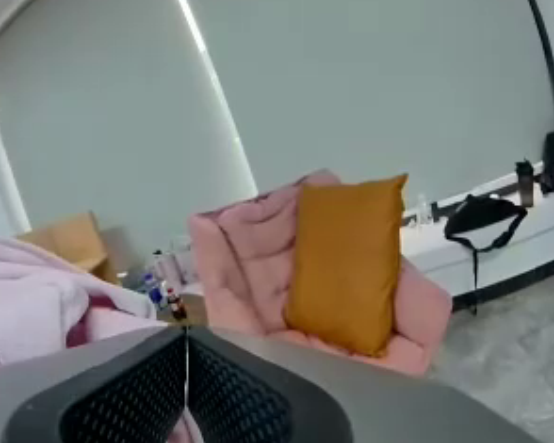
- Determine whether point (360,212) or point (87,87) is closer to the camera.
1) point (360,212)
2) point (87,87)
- 1
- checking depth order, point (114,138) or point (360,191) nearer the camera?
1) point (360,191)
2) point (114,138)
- 1
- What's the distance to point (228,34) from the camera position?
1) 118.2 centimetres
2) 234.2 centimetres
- 1
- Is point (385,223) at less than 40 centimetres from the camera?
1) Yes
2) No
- 2
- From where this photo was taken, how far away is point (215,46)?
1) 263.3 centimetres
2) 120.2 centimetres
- 2
